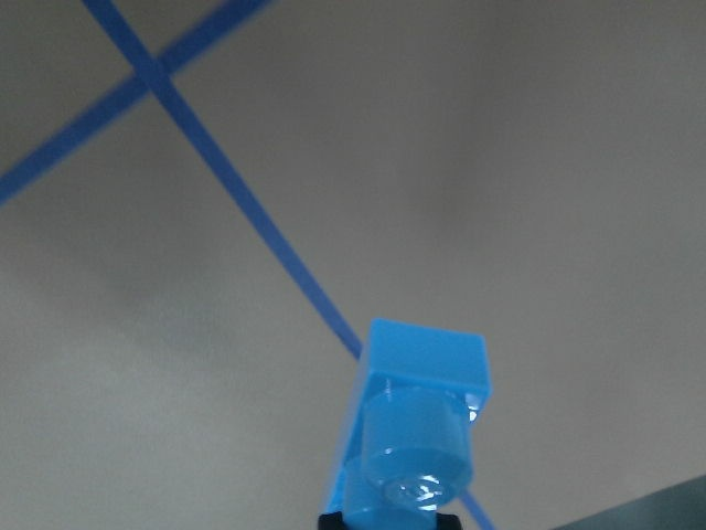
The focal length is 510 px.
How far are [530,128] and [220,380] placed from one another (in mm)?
225

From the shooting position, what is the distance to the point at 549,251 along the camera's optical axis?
27.4 cm

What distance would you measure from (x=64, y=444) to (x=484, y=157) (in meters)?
0.318

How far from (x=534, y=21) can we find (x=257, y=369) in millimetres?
233

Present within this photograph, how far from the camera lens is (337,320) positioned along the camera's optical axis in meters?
0.294

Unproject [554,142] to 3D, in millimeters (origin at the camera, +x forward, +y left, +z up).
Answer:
(245, -96, 60)

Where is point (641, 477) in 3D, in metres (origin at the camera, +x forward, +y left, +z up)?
(0.375, -0.211, -0.154)

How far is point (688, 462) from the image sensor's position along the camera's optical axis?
1.208 feet

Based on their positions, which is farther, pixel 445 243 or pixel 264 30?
pixel 445 243

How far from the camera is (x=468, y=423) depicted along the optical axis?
0.149 m

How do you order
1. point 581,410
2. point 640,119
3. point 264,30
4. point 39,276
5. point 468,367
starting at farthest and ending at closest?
point 581,410
point 39,276
point 640,119
point 264,30
point 468,367

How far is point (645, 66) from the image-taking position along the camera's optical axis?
22.8 cm

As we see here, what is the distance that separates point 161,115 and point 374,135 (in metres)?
0.097

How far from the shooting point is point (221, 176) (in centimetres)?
24.8

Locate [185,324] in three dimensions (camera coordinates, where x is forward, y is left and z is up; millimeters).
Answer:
(294, 96, -32)

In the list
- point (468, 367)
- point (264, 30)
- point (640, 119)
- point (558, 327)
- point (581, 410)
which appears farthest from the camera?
point (581, 410)

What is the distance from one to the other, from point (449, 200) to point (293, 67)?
3.83 inches

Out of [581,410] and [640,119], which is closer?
[640,119]

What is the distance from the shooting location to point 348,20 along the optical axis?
0.706 feet

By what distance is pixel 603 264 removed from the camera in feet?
0.920

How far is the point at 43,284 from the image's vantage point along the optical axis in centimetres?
27.7

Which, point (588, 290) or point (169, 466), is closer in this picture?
point (588, 290)

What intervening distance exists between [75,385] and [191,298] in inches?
3.97
